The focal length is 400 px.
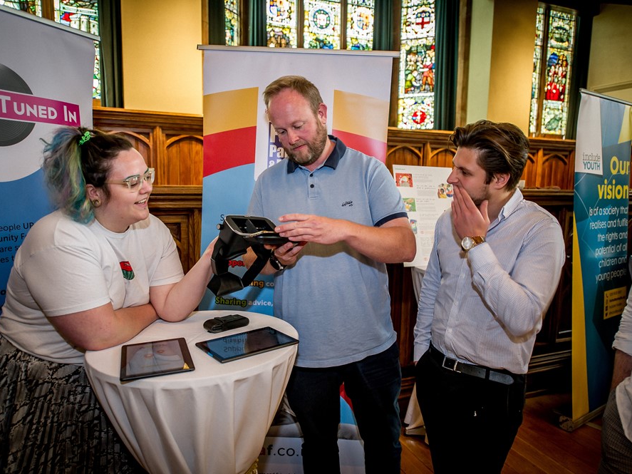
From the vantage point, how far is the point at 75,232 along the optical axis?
3.89 ft

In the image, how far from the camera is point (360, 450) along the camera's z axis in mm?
1911

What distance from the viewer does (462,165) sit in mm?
1256

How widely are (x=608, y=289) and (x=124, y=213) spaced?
292 centimetres

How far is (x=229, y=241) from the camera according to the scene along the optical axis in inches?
46.4

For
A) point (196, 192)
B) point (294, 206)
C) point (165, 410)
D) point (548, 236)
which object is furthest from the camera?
point (196, 192)

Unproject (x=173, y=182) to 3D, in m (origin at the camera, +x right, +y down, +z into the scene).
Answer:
(-1.57, -0.60, 4.46)

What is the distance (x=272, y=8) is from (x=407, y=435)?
5815 millimetres

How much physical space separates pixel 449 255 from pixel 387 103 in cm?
109

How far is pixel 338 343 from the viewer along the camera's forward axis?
1.42 metres

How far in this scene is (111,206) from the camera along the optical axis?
1273 millimetres

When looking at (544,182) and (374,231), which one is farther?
(544,182)

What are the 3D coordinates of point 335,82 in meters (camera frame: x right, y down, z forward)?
(0.10, -0.81, 2.11)

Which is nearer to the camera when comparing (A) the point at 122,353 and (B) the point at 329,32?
(A) the point at 122,353

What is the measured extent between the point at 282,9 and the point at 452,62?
2.67 m

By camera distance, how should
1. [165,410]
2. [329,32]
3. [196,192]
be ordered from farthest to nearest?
[329,32]
[196,192]
[165,410]

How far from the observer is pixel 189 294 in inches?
53.6

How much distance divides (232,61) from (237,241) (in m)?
1.32

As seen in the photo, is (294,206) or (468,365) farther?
(294,206)

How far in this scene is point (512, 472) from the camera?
6.71ft

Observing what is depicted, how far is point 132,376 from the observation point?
926 mm

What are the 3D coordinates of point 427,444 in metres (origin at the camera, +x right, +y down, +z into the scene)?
(0.63, 1.18, 2.28)

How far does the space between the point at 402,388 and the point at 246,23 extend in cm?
521
